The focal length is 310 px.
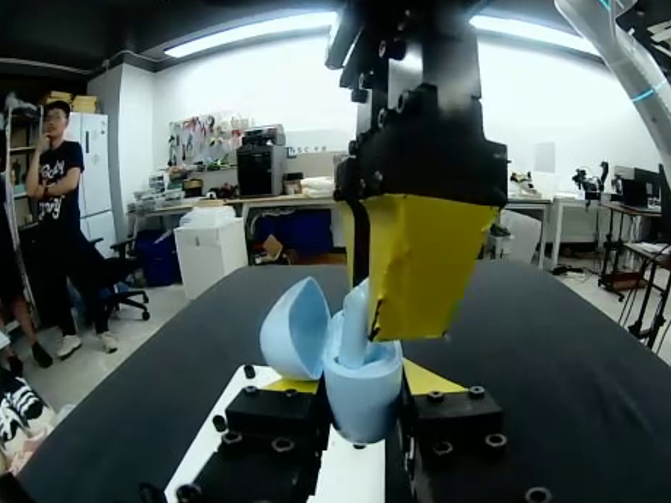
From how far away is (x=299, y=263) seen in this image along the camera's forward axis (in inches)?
104.16

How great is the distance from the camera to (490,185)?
0.05 metres

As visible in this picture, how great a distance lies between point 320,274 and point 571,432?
0.52 meters

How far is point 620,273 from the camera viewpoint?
185.9cm

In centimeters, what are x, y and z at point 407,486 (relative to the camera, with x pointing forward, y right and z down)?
(16.8, 4.6, 16.8)

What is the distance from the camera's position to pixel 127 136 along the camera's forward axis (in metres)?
2.81

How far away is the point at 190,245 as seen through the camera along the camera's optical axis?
2131 millimetres

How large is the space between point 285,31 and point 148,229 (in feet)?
8.95

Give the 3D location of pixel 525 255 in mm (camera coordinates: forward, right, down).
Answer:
(2370, 1686, 45)

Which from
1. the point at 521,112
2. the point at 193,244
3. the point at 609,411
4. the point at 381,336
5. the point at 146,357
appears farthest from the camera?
the point at 521,112

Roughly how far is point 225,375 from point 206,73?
148.65 inches

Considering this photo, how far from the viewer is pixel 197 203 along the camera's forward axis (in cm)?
259.9

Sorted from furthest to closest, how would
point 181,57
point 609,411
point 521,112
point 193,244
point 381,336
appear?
point 181,57
point 521,112
point 193,244
point 609,411
point 381,336

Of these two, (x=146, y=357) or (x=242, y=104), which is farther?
(x=242, y=104)

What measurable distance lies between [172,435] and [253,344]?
6.79 inches

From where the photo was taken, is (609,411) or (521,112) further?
(521,112)

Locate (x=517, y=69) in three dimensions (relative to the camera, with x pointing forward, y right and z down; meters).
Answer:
(2.445, 1.890, -1.973)

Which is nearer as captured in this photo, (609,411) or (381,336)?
(381,336)

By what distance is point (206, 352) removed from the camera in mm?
360

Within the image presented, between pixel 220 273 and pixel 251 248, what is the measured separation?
24.09 inches

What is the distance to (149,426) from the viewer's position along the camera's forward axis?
0.22 meters

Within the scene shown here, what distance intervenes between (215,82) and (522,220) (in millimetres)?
3565

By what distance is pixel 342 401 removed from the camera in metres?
0.09
